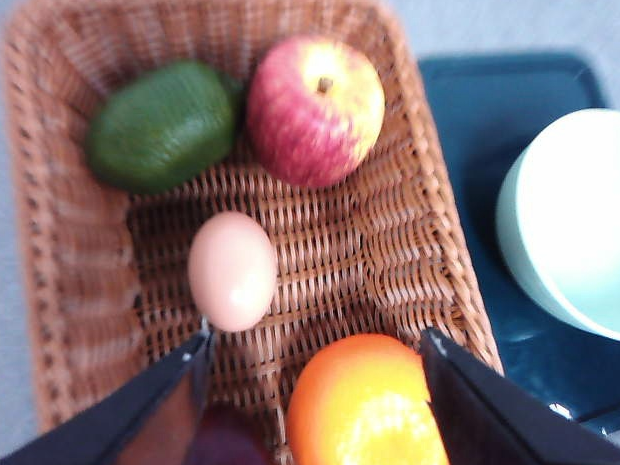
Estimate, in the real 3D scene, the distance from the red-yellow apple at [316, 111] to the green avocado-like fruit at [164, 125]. Somewhere around 0.069 m.
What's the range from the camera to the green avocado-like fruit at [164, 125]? Around 0.209 m.
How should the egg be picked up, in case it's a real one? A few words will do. Gently, with a light grip
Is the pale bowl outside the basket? Yes, the pale bowl is outside the basket.
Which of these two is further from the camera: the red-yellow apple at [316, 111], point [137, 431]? It's the red-yellow apple at [316, 111].
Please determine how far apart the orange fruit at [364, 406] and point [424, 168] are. About 0.122 m apart.
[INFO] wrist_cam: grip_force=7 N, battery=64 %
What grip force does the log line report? 7 N
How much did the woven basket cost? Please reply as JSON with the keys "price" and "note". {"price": null, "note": "The price can't be told from the photo."}
